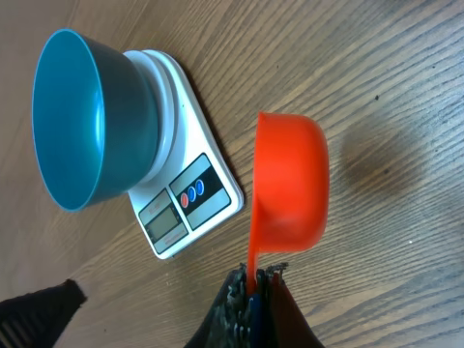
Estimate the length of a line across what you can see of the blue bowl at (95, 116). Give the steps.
Real size ~ 13.4 cm
Edge pixels: (95, 42), (95, 202)
Size in pixels = 202 - 42 = 160 px
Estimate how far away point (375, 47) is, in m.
0.214
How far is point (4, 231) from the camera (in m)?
0.827
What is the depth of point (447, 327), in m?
0.196
